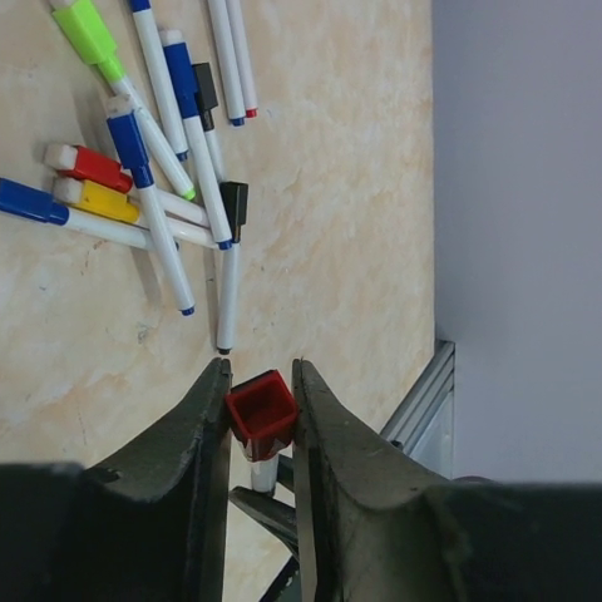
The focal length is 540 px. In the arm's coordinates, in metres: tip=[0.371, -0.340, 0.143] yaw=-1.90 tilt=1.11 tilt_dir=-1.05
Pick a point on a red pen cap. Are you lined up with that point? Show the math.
Red pen cap: at (261, 401)
Where the gripper would land if lowered vertically: (14, 322)
Offset right in the picture: about -0.023 m, after correcting for the viewing angle (in raw pixels, the point is right of the landing spot)
Offset up in the picture: about 0.000 m
Picture right, in the arm's axes = (cos(yaw), sin(yaw)) = (cos(-1.90), sin(-1.90)) = (-0.323, -0.946)
Picture up, in the arm's axes = (-sin(yaw), cos(yaw)) = (0.946, -0.323)
Move = offset right * picture right + offset up * picture up = -0.023 * (-0.323, -0.946) + 0.000 * (0.946, -0.323) = (0.007, 0.022) m
New position = tip + move = (0.371, -0.340) + (0.007, 0.022) = (0.378, -0.318) m
Length of the move = sqrt(0.007^2 + 0.022^2) = 0.023 m
Lined up (within 0.02 m)? 0.023 >= 0.02, so no
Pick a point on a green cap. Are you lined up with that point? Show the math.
Green cap: at (94, 31)
Where the gripper would land if lowered vertically: (14, 322)
Offset right in the picture: about 0.031 m
Offset up in the picture: about 0.119 m
Picture right, in the arm's axes = (cos(yaw), sin(yaw)) = (cos(-1.90), sin(-1.90)) = (-0.323, -0.946)
Picture up, in the arm's axes = (-sin(yaw), cos(yaw)) = (0.946, -0.323)
Move = offset right * picture right + offset up * picture up = 0.031 * (-0.323, -0.946) + 0.119 * (0.946, -0.323) = (0.103, -0.068) m
New position = tip + move = (0.371, -0.340) + (0.103, -0.068) = (0.474, -0.408) m
Length of the move = sqrt(0.103^2 + (-0.068)^2) = 0.123 m
Lined up (within 0.02 m)? 0.123 >= 0.02, so no
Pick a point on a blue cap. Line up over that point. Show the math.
Blue cap: at (28, 203)
Where the gripper would land if lowered vertically: (14, 322)
Offset right in the picture: about -0.002 m
Offset up in the picture: about 0.048 m
Picture right, in the arm's axes = (cos(yaw), sin(yaw)) = (cos(-1.90), sin(-1.90)) = (-0.323, -0.946)
Picture up, in the arm's axes = (-sin(yaw), cos(yaw)) = (0.946, -0.323)
Move = offset right * picture right + offset up * picture up = -0.002 * (-0.323, -0.946) + 0.048 * (0.946, -0.323) = (0.046, -0.014) m
New position = tip + move = (0.371, -0.340) + (0.046, -0.014) = (0.417, -0.354) m
Length of the move = sqrt(0.046^2 + (-0.014)^2) = 0.048 m
Lined up already (within 0.02 m)? 0.048 >= 0.02, so no
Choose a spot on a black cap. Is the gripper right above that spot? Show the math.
Black cap: at (231, 188)
Where the gripper would land if lowered vertically: (14, 322)
Offset right in the picture: about 0.117 m
Offset up in the picture: about 0.061 m
Picture right, in the arm's axes = (cos(yaw), sin(yaw)) = (cos(-1.90), sin(-1.90)) = (-0.323, -0.946)
Picture up, in the arm's axes = (-sin(yaw), cos(yaw)) = (0.946, -0.323)
Move = offset right * picture right + offset up * picture up = 0.117 * (-0.323, -0.946) + 0.061 * (0.946, -0.323) = (0.020, -0.130) m
New position = tip + move = (0.371, -0.340) + (0.020, -0.130) = (0.391, -0.470) m
Length of the move = sqrt(0.020^2 + (-0.130)^2) = 0.132 m
Lined up (within 0.02 m)? 0.132 >= 0.02, so no
